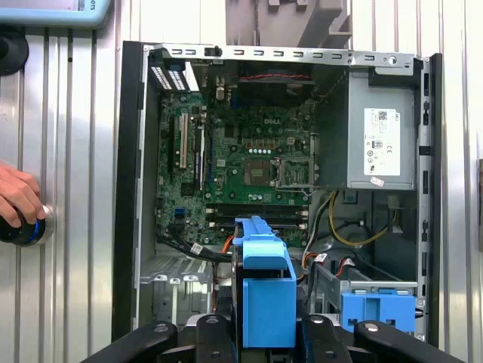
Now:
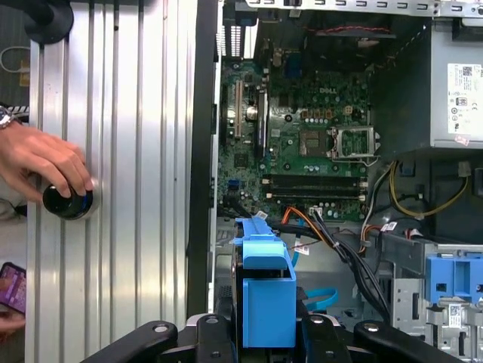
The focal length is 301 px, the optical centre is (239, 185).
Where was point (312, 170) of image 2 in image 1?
[255, 199]
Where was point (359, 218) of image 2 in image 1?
[302, 245]
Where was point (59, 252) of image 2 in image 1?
[14, 277]
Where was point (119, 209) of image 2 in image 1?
[73, 234]
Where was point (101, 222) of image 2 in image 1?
[55, 247]
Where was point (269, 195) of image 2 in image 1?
[211, 224]
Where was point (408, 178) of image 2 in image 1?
[351, 205]
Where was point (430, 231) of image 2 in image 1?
[371, 257]
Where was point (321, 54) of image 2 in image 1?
[252, 94]
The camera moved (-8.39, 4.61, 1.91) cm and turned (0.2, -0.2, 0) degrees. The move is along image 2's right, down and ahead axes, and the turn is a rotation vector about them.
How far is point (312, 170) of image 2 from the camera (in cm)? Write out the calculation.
Match in image 1: (255, 199)
Lens distortion: small
Without the rotation = (255, 199) rotated by (-0.2, 0.2, 0) degrees = (256, 200)
Parallax in x = 256 - 312 = -56 px
Pixels from centre = 256 - 239 = 17 px
Depth = (focal length × move right - pixels from centre × move ahead) / parallax = (301 × (-8.39) - 17 × 1.91) / (-56) = (-2525.39 - 32.47) / (-56) = -2557.86 / (-56) = 45.7 cm
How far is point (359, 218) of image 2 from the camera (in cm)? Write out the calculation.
Match in image 1: (302, 245)
Lens distortion: small
Without the rotation = (302, 245) rotated by (-0.2, 0.2, 0) degrees = (303, 246)
Parallax in x = 303 - 359 = -56 px
Pixels from centre = 303 - 239 = 64 px
Depth = (focal length × move right - pixels from centre × move ahead) / parallax = (301 × (-8.39) - 64 × 1.91) / (-56) = (-2525.39 - 122.24) / (-56) = -2647.63 / (-56) = 47.3 cm
